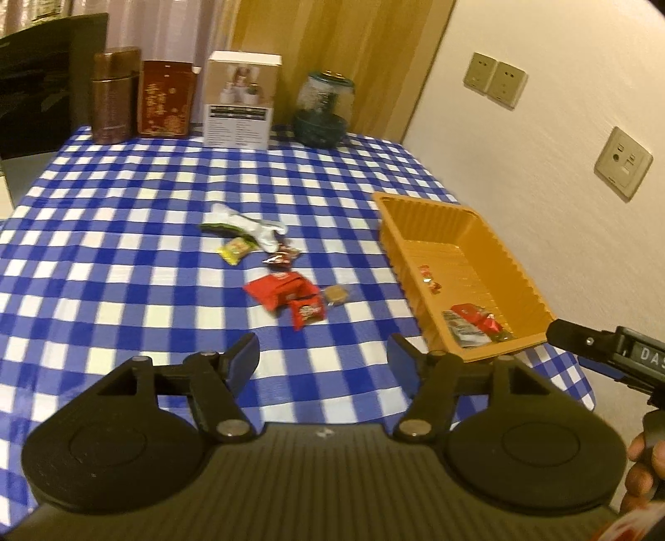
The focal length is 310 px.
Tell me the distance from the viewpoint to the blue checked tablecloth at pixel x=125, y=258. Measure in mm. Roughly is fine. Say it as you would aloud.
three hundred seventeen millimetres
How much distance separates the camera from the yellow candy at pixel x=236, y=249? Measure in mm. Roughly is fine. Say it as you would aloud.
three hundred sixty-eight millimetres
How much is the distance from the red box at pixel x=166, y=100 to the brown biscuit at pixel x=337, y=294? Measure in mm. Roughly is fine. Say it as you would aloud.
five hundred millimetres
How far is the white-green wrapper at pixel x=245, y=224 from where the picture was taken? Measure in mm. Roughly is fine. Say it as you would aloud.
three hundred eighty-four millimetres
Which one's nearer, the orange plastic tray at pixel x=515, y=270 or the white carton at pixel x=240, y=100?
the orange plastic tray
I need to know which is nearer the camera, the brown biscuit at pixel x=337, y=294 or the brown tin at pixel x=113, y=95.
the brown biscuit
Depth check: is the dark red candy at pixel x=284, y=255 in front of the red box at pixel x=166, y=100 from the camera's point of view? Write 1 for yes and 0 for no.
1
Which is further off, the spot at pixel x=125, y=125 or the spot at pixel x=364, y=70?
the spot at pixel x=364, y=70
